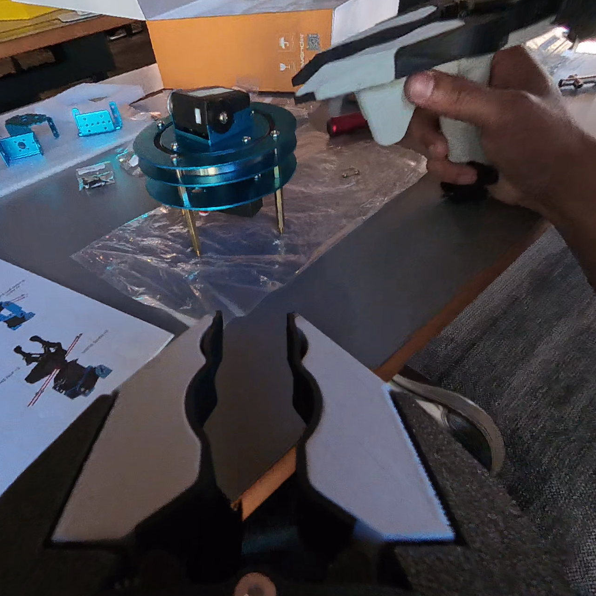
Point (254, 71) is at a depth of 0.58 metres.
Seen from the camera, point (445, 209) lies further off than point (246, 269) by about 0.05 metres.
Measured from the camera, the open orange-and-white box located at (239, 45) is 0.57 metres away.
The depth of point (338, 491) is 0.07 metres.
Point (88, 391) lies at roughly 0.21 metres from the camera.
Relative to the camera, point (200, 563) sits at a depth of 0.15 metres.
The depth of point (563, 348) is 1.19 metres.
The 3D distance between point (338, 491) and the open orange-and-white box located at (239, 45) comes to 0.63 metres.
